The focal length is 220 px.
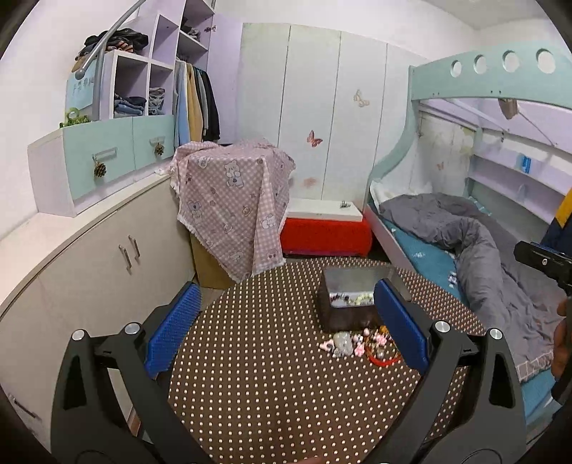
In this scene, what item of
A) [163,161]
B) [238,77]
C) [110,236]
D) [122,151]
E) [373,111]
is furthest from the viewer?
[373,111]

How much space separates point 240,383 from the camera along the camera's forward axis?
0.229m

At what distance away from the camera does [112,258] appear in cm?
56.0

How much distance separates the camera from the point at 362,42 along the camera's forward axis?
1261 mm

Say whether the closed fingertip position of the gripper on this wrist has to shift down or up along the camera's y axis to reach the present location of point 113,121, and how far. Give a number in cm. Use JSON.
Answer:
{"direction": "up", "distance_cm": 40.5}

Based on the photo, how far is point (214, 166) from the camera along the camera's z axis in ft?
3.273

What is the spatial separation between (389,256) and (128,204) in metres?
1.419

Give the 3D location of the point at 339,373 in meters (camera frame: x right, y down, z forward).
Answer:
(0.073, 0.215, 0.249)

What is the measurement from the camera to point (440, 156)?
163.0cm

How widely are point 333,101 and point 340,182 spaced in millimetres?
668

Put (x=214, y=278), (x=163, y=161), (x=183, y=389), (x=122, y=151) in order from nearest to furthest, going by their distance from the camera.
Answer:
(x=183, y=389) < (x=122, y=151) < (x=163, y=161) < (x=214, y=278)

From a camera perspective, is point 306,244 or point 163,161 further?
point 306,244

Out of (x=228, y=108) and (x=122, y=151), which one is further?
(x=228, y=108)

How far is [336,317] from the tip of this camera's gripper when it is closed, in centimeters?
21.6

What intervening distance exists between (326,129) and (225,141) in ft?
2.536

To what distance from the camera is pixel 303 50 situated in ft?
4.342

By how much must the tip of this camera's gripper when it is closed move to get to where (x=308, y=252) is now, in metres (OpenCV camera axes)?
(0.157, 0.204, 1.513)

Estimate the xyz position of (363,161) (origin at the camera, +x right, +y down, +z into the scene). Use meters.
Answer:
(0.620, -0.489, 1.699)

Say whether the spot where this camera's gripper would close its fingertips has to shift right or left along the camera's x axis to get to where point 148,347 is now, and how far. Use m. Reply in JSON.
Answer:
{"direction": "left", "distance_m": 0.049}

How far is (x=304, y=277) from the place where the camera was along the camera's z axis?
450mm

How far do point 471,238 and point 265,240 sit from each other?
109.5 cm

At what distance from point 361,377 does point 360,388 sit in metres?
0.018

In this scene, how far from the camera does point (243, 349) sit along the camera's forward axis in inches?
11.08

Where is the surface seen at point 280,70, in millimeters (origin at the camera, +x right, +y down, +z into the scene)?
(-50, -1141, 1396)

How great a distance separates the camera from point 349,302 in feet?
1.248

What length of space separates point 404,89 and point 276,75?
1.059 m
